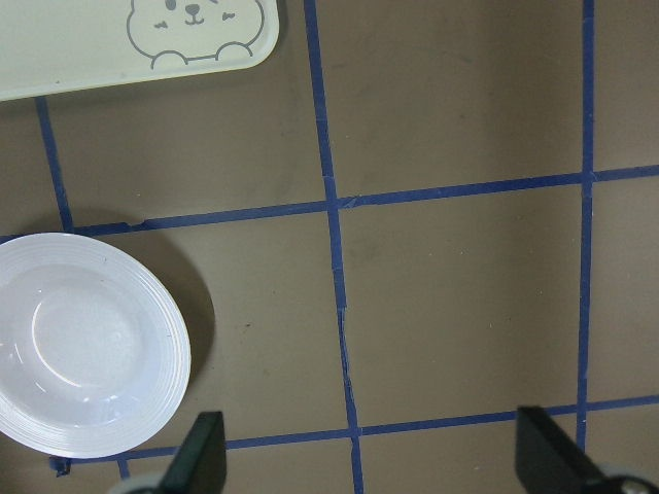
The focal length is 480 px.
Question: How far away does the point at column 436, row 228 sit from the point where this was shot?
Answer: The range from the camera to the point at column 436, row 228 is 453 millimeters.

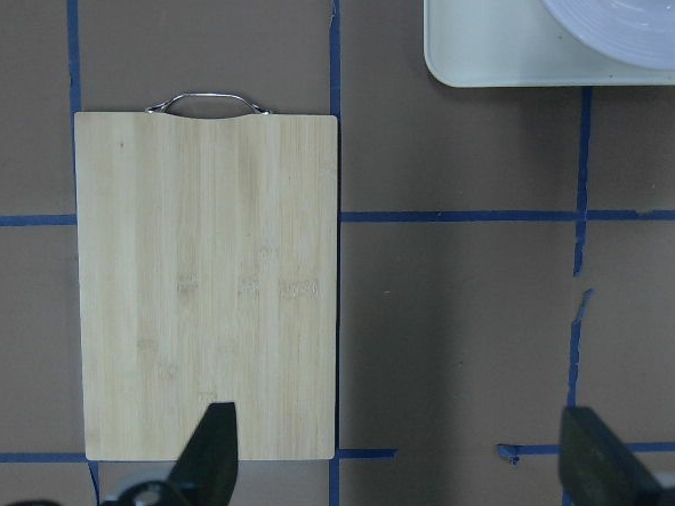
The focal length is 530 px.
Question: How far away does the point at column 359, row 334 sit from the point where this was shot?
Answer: The range from the camera to the point at column 359, row 334 is 530 millimeters.

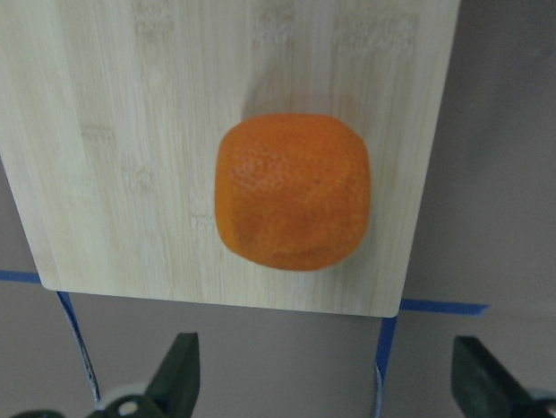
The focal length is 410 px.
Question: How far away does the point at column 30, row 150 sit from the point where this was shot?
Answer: The range from the camera to the point at column 30, row 150 is 225 millimeters.

